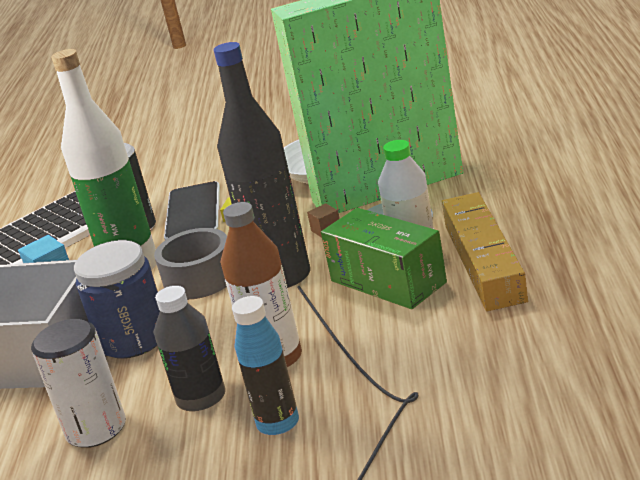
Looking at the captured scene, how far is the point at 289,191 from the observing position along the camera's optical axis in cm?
129.7

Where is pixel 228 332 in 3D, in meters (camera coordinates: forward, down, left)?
(1.275, 0.108, 0.106)

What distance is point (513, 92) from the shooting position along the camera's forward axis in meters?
1.721

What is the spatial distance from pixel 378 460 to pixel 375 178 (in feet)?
1.727

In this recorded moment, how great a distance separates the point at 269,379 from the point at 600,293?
0.391m

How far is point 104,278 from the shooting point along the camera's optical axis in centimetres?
121.2

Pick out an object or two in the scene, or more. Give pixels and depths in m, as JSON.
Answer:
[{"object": "box", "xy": [367, 92], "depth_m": 1.416}, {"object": "cube", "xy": [322, 218], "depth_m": 1.415}]

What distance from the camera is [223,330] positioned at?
4.202ft

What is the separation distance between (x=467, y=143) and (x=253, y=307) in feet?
2.134

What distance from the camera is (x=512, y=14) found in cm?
203.2

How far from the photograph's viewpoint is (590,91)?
5.478ft

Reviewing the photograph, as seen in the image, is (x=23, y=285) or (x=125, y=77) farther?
(x=125, y=77)

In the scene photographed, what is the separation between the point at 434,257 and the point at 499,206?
20.2 centimetres

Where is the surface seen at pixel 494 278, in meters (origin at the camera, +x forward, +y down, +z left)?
(1.195, 0.042, -0.190)

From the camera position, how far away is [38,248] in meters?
1.452

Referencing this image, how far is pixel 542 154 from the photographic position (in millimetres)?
1518

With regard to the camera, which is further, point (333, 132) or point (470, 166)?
point (470, 166)

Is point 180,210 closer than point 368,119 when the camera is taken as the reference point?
No
